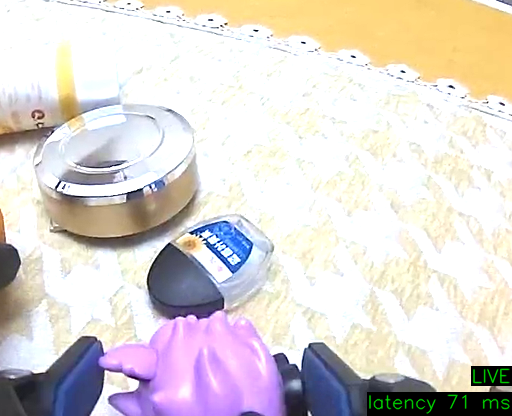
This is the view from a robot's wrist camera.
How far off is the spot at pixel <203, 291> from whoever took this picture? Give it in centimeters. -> 21.6 centimetres
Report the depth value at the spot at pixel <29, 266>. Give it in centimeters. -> 23.3 centimetres
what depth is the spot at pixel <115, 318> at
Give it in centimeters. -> 21.9 centimetres
